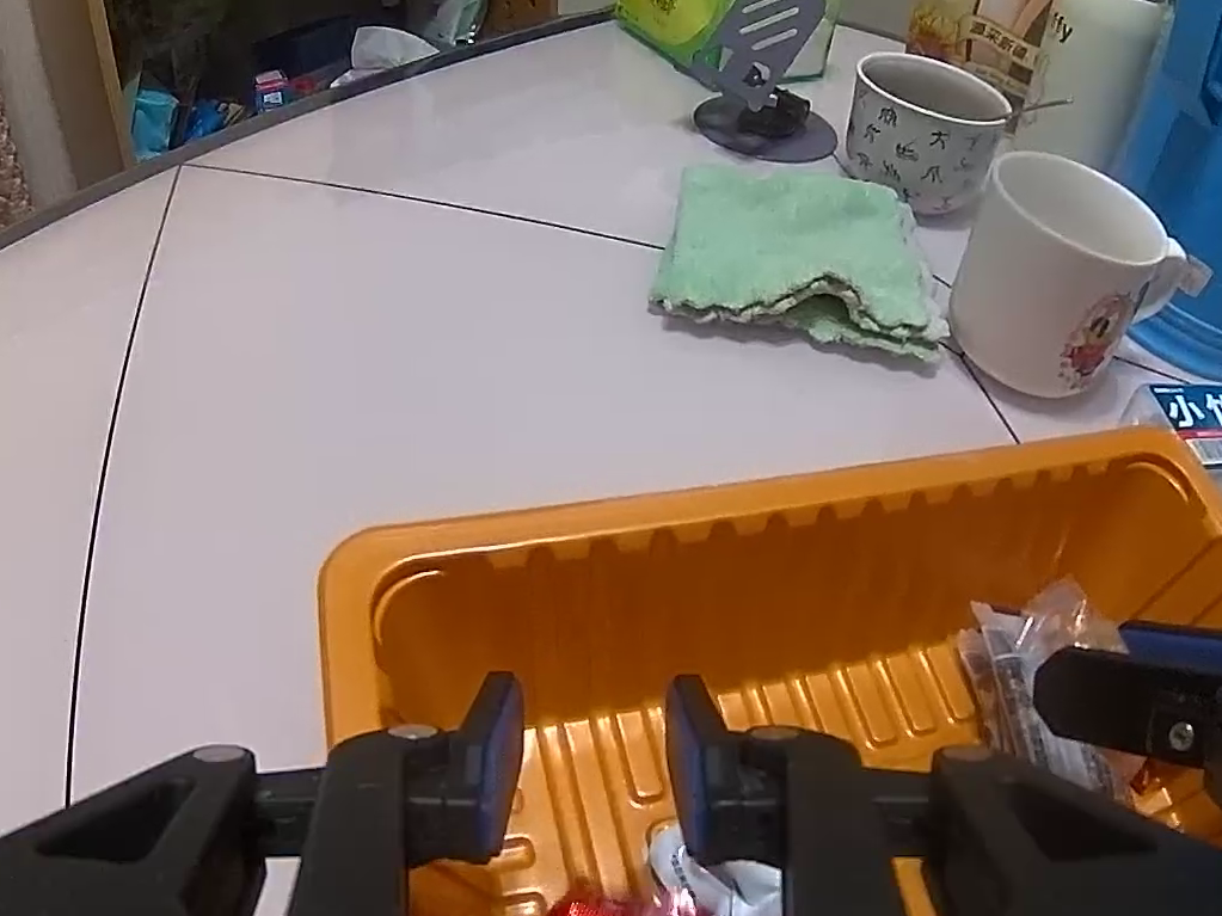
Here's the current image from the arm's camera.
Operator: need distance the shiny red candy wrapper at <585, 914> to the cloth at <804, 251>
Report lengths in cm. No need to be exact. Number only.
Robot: 28
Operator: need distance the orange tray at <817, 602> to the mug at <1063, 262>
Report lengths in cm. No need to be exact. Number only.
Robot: 17
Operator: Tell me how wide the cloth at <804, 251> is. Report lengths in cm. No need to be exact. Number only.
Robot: 11
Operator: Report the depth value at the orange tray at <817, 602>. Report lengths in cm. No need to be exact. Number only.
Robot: 24
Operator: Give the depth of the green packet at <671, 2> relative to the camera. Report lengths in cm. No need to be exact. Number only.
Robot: 53
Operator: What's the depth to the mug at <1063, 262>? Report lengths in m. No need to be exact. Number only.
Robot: 0.30
